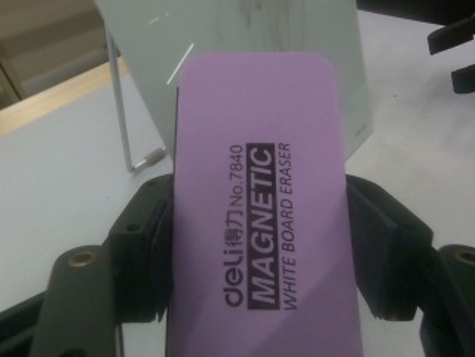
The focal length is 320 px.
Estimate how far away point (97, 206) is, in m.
0.283
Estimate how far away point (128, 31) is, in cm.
15.3
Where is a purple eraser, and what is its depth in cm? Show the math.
Location: (263, 301)
Edge pixels: (174, 205), (346, 205)
Span in pixels = 346 - 174 = 172 px
Real span ~ 4.3 cm
Depth = focal length * real span / span in pixels = 320 * 4.3 / 172 = 8.0 cm
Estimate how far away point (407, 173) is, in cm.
28.9
